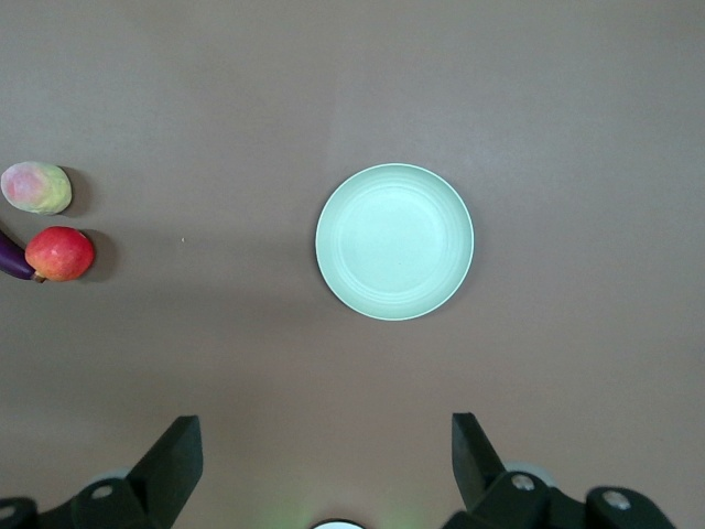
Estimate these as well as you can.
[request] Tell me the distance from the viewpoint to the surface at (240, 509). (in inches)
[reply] 28.3
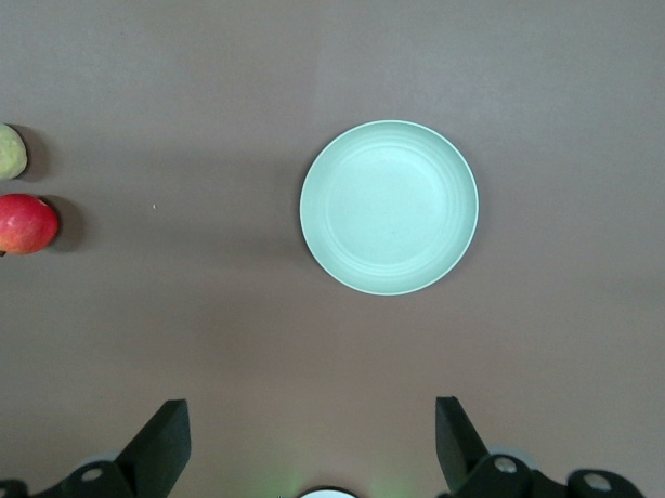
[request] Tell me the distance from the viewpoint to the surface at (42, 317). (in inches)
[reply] 25.1
